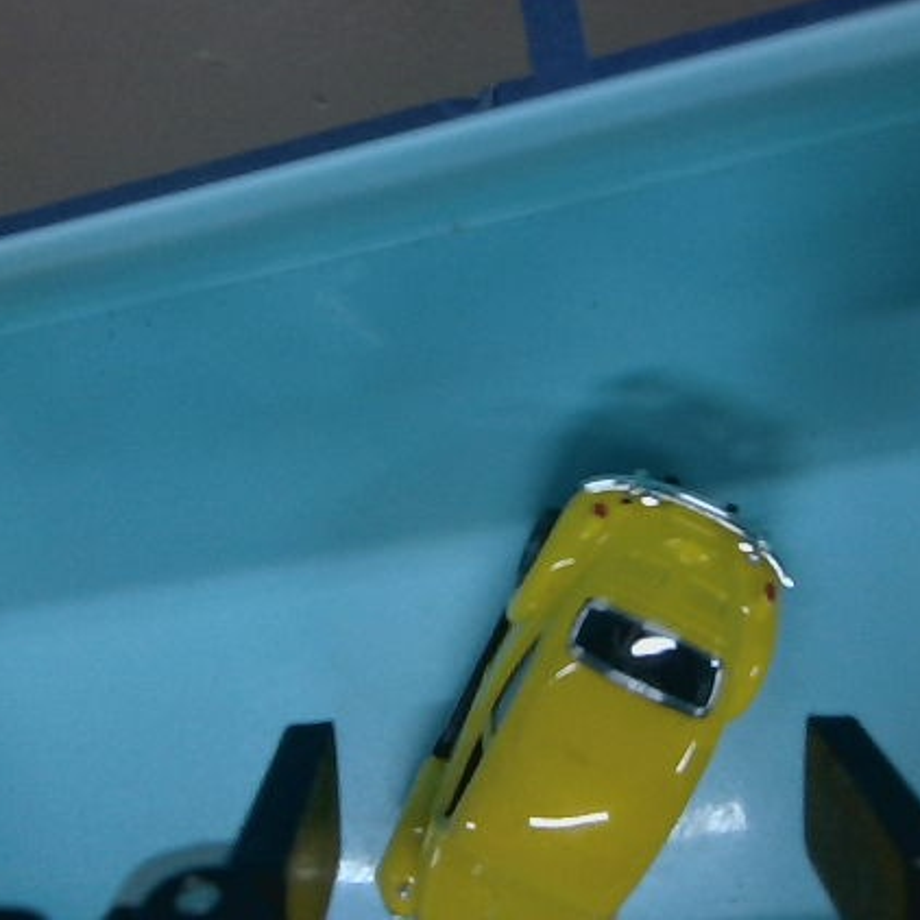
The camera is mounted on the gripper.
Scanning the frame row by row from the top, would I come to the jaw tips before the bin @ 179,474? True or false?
False.
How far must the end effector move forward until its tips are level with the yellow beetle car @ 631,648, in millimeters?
17 mm.
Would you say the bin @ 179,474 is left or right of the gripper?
Left.
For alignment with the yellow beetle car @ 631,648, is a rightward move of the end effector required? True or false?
True.
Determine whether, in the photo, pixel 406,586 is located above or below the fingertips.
Above.
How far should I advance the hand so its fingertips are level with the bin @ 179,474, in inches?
2.3 in.
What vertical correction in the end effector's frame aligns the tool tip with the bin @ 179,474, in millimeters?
Up 35 mm.
